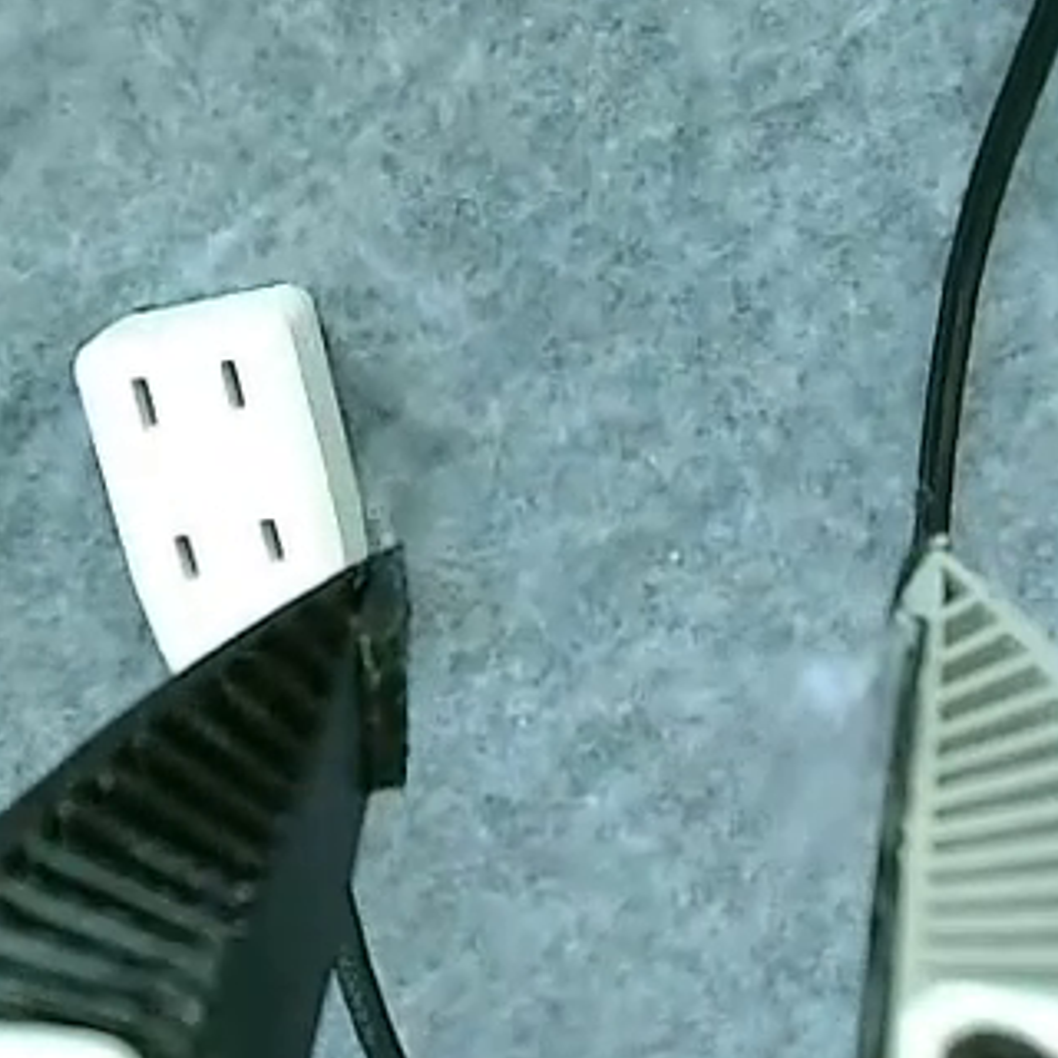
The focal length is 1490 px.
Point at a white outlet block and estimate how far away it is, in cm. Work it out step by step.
Pixel: (213, 467)
Endpoints: (112, 505), (344, 440)
Size in pixels = sqrt((344 - 112)^2 + (505 - 440)^2) = 241 px
True size: about 3.2 cm
Depth = focal length * true size / size in pixels = 1490 * 3.2 / 241 = 19.8 cm
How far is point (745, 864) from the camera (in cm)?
22.9
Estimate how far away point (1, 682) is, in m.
0.225
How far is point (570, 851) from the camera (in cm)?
22.9
